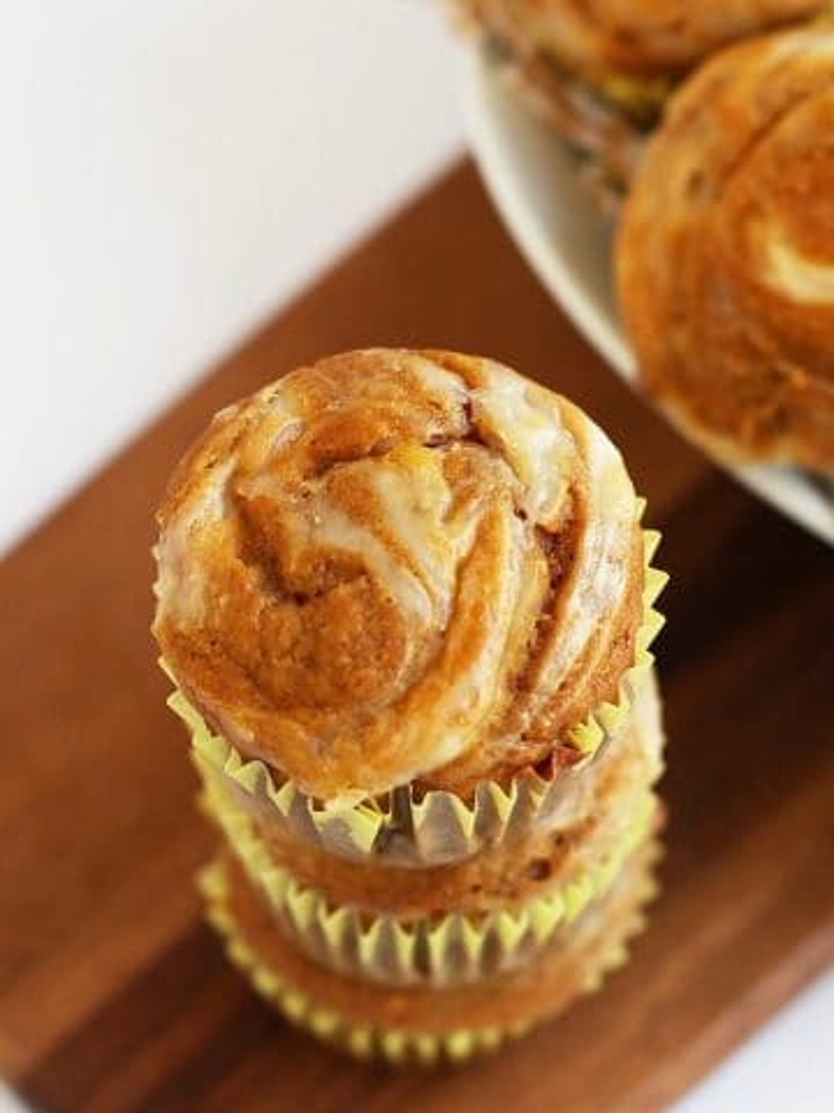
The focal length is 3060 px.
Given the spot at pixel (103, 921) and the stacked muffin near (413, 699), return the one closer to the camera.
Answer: the stacked muffin near (413, 699)
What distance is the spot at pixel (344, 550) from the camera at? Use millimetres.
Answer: 447 mm
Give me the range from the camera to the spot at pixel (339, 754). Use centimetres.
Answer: 44.6 cm
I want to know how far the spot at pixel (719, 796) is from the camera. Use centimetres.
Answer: 59.9 cm
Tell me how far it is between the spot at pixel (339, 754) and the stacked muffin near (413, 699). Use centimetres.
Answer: 1.4 cm
